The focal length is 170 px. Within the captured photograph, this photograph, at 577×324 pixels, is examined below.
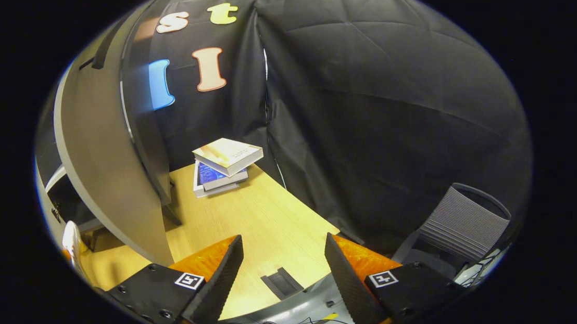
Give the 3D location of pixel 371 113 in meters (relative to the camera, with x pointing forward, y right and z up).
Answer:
(0.518, 0.296, 0.200)

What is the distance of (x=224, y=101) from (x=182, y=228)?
720 mm

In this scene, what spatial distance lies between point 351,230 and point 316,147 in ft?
1.83

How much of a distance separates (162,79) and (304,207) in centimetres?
80.8

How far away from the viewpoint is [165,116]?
582mm

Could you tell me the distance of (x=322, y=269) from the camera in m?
0.28

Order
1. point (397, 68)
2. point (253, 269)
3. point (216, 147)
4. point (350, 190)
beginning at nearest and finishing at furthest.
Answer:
point (253, 269) → point (397, 68) → point (216, 147) → point (350, 190)

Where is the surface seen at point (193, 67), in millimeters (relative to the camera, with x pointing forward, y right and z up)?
(592, -453, 533)

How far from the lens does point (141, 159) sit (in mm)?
243

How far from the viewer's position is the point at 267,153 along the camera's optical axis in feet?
3.11

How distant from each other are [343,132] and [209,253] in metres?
0.64

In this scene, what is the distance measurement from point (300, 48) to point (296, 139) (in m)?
0.53

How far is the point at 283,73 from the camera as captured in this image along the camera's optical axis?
724mm

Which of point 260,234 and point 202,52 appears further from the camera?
point 202,52

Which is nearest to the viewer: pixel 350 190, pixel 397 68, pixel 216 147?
pixel 397 68

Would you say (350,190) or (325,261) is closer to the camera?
(325,261)

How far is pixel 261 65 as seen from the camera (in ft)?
2.58

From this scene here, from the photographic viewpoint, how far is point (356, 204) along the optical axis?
0.71 meters

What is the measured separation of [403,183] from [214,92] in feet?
3.18

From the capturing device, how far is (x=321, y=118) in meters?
0.69

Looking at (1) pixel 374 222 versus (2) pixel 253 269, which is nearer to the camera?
(2) pixel 253 269

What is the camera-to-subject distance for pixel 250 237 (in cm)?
36.1

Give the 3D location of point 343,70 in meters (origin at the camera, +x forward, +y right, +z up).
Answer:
(0.514, 0.210, 0.390)
